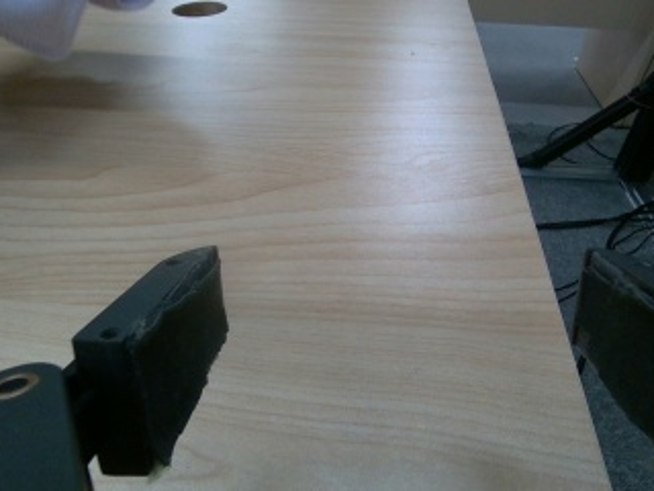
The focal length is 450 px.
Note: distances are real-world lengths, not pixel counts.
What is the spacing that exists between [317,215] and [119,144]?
125 millimetres

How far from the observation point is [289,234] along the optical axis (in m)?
0.18

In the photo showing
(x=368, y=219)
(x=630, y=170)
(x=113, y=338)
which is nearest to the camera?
(x=113, y=338)

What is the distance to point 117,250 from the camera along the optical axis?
0.18m

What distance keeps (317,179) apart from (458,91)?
0.13m

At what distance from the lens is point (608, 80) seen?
64.31 inches

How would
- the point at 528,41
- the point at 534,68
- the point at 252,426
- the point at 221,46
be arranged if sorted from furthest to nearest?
the point at 528,41, the point at 534,68, the point at 221,46, the point at 252,426

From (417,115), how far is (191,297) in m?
0.21

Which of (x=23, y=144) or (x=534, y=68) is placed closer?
(x=23, y=144)

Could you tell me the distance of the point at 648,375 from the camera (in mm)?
70

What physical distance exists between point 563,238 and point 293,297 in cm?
130.8

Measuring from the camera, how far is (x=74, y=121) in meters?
0.26

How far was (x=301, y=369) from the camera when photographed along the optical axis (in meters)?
0.14

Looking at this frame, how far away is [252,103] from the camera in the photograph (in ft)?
0.91

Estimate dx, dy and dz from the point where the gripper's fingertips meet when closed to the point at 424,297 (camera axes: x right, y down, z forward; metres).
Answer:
(0.017, 0.012, 0.045)

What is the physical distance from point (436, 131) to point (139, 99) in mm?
184

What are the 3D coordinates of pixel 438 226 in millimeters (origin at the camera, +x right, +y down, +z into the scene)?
(47, -8, 184)

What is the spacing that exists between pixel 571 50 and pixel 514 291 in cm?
253.2

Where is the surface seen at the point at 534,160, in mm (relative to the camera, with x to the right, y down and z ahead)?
(715, -292, 1474)

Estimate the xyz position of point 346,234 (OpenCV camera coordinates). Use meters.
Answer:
(0.008, -0.005, 0.183)

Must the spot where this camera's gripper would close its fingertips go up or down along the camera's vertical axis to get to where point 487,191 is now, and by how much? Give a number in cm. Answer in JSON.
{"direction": "up", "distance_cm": 3.2}

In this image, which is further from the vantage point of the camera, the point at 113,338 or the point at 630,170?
the point at 630,170

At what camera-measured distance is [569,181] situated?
1460mm

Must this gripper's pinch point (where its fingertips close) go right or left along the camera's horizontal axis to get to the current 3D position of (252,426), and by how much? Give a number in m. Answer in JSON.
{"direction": "left", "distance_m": 0.039}

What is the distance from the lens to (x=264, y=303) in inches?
6.22

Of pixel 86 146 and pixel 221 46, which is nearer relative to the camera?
pixel 86 146

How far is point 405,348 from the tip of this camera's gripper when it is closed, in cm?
4.1
